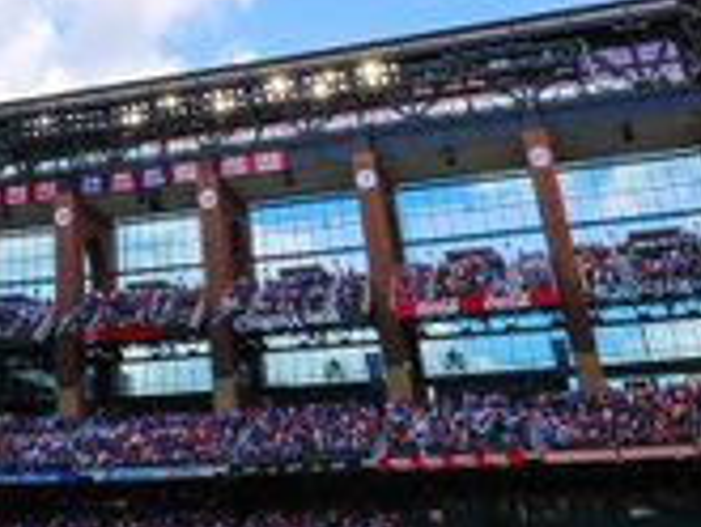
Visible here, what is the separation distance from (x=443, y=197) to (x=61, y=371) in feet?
63.9

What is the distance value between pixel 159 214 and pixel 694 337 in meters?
23.4

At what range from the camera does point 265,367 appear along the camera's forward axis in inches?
2060

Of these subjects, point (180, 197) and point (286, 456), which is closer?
point (286, 456)

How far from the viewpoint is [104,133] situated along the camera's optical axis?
5122 centimetres

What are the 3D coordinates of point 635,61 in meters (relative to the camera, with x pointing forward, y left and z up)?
(51.34, -10.92, 8.28)

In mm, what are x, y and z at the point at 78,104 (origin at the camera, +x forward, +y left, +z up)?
(50583, 12567, 7516)

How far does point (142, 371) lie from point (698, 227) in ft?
79.5

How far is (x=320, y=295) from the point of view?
47173mm

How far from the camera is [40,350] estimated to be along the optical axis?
49.2 metres

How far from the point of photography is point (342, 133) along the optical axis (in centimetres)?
5092

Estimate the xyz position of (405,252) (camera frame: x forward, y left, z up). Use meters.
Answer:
(53.57, -2.10, 0.45)

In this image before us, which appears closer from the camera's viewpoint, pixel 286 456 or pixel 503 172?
pixel 286 456

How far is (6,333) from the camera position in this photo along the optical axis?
46.9 m

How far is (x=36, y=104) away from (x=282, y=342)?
16.0 metres

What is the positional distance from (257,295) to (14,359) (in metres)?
12.4

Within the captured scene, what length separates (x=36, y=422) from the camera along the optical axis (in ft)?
150

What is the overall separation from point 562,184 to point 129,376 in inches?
829

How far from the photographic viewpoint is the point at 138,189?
50.9 metres

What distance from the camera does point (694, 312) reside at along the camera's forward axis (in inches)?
1961

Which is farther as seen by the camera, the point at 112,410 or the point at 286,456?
the point at 112,410
